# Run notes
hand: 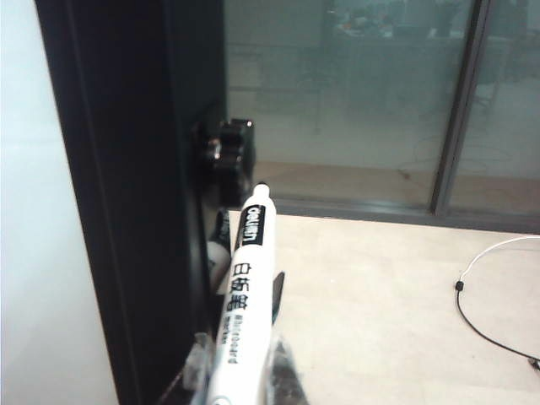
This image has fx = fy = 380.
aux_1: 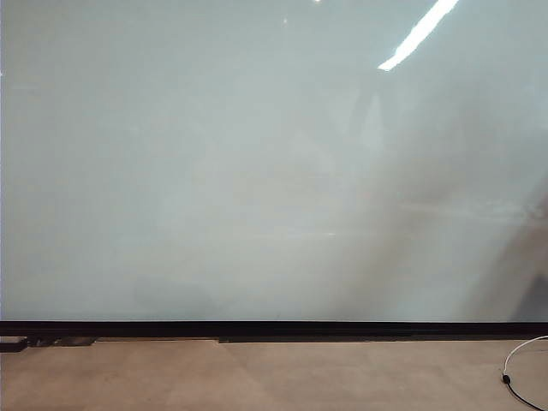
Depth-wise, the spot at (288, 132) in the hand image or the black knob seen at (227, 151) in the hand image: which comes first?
black knob seen at (227, 151) in the hand image
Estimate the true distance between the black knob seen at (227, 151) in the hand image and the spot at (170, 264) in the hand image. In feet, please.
0.1
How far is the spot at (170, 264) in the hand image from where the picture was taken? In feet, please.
0.3
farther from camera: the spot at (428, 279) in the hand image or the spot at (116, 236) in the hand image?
spot at (428, 279) in the hand image
